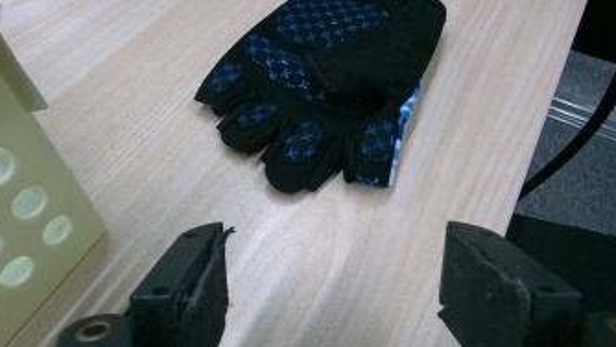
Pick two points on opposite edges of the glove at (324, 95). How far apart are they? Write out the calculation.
True size ≈ 9.1 cm
Edges: (196, 95), (415, 95)
Size in pixels = 415 − 196 = 219 px
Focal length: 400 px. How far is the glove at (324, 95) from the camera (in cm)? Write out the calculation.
Distance = focal length × true size / size in pixels = 400 × 9.1 / 219 = 16.6 cm
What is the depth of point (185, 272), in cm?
7.3
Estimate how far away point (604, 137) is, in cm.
100.6
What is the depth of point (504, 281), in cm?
7.2
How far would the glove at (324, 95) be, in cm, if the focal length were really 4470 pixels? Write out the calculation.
Distance = focal length × true size / size in pixels = 4470 × 9.1 / 219 = 185.7 cm
